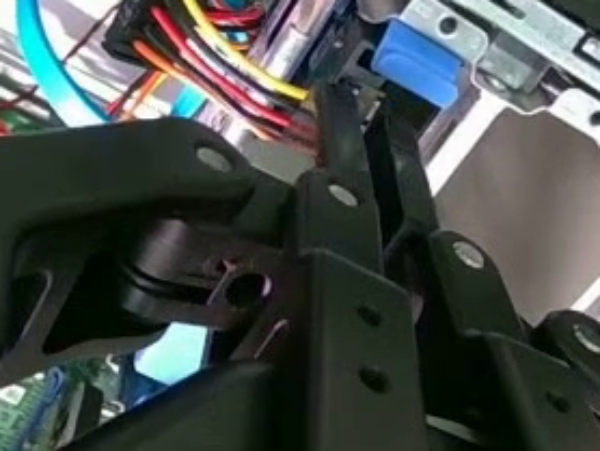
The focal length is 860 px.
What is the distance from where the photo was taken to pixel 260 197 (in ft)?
0.399

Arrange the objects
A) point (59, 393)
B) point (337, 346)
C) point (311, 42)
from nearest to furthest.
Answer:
point (337, 346) → point (311, 42) → point (59, 393)

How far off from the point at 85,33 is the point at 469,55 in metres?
0.201

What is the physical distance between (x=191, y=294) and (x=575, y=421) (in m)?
0.051

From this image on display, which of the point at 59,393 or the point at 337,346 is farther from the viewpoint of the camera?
the point at 59,393

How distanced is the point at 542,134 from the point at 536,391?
188 mm

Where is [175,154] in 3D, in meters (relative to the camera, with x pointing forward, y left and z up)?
(0.109, 0.016, 0.009)

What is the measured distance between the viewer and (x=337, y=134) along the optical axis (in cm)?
14.3

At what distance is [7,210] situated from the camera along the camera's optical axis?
0.085m

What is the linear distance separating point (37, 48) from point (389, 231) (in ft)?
0.258

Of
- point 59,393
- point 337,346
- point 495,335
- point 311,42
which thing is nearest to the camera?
point 337,346

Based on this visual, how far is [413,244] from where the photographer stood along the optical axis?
0.132m

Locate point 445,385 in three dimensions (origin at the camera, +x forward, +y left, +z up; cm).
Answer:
(10.9, -1.8, -2.0)

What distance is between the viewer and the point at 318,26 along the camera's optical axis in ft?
0.559

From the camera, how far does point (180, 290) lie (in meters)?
0.114

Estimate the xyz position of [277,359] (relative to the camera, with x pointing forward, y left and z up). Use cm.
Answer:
(9.2, 0.2, -1.4)

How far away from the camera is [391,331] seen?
94mm

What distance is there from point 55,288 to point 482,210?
21.2cm

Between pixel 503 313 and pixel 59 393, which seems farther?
pixel 59 393

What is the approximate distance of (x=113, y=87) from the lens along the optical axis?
33.1 cm

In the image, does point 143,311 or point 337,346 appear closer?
point 337,346

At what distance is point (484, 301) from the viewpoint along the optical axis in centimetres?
11.9
